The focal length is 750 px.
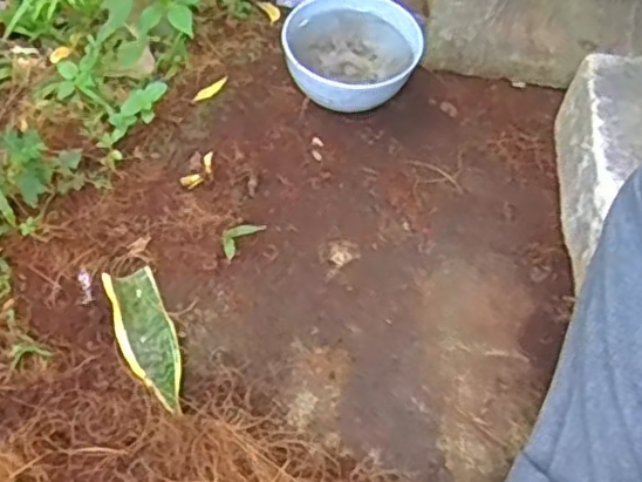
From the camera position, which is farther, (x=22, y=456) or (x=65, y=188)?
(x=65, y=188)

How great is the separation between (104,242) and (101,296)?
0.066 m

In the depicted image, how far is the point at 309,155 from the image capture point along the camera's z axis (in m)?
0.825

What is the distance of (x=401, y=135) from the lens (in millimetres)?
854

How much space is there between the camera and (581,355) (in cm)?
54.3

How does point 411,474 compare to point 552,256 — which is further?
point 552,256

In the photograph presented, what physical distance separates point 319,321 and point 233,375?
0.101 metres

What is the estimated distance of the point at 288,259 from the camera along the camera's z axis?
74.9 centimetres

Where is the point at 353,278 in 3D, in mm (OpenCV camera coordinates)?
(29, 38, 744)

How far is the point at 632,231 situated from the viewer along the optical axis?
0.524m

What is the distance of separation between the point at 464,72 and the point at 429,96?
55mm

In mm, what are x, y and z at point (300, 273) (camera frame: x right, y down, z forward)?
(-22, 33, 742)

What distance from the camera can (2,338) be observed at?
0.665 m

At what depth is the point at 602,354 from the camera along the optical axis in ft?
1.684

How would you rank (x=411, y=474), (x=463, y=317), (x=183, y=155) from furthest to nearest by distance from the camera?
(x=183, y=155) > (x=463, y=317) > (x=411, y=474)

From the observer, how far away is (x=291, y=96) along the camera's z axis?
0.857m

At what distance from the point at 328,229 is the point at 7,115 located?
400 millimetres

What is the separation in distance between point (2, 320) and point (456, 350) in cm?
42.7

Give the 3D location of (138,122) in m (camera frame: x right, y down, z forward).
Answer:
(-0.204, -0.132, 0.822)

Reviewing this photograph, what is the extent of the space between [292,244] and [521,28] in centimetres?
38.8

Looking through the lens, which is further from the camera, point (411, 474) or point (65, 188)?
point (65, 188)

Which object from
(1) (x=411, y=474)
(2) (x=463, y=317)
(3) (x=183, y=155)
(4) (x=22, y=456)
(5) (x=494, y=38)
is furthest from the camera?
(5) (x=494, y=38)

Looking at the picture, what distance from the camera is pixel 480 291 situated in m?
0.753
